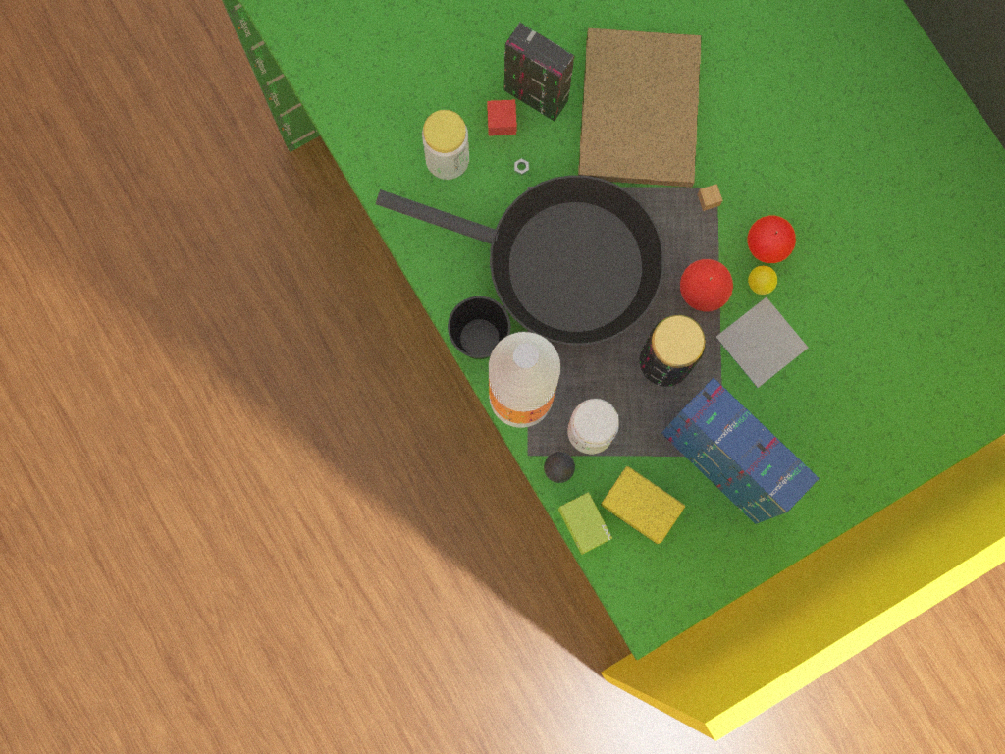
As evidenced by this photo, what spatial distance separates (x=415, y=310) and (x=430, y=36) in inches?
38.03

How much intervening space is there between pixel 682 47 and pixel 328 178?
1.15 m

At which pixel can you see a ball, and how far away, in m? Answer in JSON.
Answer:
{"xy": [559, 467], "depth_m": 1.958}

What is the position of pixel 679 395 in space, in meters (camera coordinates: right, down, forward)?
(0.245, 0.025, 2.019)

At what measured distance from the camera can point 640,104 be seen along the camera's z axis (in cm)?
206.3

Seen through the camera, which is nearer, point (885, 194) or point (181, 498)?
point (885, 194)

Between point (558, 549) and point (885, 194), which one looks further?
point (558, 549)

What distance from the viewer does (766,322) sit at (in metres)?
2.03

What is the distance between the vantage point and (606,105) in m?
2.06

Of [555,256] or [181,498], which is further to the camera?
[181,498]

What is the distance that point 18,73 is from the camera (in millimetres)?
3078

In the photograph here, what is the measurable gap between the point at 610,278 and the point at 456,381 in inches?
38.45

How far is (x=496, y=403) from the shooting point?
1.91 metres

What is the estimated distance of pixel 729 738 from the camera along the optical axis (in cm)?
286.2

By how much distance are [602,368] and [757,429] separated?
0.30 meters

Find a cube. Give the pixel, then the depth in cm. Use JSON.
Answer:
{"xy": [710, 197], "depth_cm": 203.9}

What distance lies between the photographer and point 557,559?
291.7 cm

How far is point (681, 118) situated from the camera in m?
2.06

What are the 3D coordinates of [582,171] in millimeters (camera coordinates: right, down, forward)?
(112, -288, 2046)
